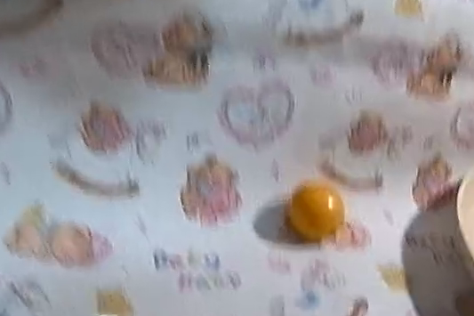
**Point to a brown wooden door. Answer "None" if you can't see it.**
None

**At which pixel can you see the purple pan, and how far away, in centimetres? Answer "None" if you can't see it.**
None

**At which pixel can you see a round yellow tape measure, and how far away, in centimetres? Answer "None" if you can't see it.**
None

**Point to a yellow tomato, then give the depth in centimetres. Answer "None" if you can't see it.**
(x=316, y=212), 26 cm

